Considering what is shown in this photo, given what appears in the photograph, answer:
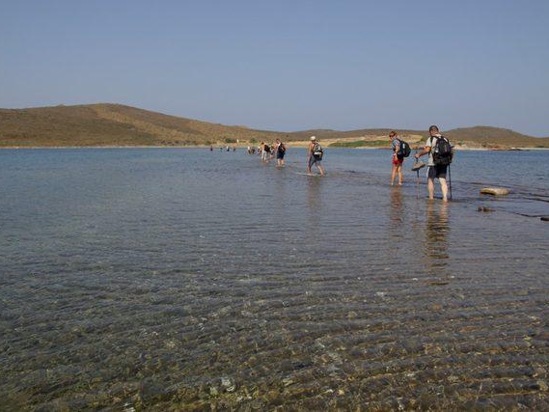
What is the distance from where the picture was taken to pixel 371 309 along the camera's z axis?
646 centimetres

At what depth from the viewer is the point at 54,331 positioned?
5.73 m

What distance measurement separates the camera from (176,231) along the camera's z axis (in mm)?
12061

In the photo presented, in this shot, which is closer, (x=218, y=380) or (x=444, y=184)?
(x=218, y=380)

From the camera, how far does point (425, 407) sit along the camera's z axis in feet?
13.9

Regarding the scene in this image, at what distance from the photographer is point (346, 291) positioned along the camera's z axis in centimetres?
718

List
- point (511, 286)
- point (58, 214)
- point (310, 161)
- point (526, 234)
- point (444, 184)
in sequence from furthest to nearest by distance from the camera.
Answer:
point (310, 161), point (444, 184), point (58, 214), point (526, 234), point (511, 286)

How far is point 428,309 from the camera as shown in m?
6.49

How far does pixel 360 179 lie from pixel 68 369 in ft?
89.8

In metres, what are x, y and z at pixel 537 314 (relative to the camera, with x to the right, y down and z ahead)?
(3.45, 1.42, 6.35)

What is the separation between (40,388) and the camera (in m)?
4.48

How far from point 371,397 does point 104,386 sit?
251 cm

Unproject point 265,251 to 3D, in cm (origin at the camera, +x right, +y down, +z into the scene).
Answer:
(-18, 93, 987)

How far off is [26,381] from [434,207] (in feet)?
49.4

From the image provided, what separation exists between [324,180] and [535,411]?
25.1 m

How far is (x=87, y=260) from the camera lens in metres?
9.10

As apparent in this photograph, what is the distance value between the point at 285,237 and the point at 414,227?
3.93 metres

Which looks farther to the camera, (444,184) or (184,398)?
(444,184)

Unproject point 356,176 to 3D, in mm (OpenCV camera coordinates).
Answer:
(5924, -2160, 34794)

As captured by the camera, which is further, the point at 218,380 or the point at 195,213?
the point at 195,213

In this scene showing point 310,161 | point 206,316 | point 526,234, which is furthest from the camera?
point 310,161

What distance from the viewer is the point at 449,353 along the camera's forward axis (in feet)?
17.1

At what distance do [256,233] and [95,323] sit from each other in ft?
19.8
